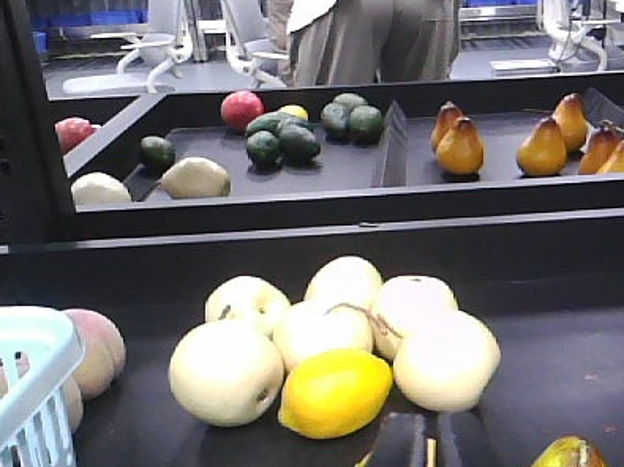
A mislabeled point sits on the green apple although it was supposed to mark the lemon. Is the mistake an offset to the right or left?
Left.

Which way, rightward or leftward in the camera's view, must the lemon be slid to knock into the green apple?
Leftward.

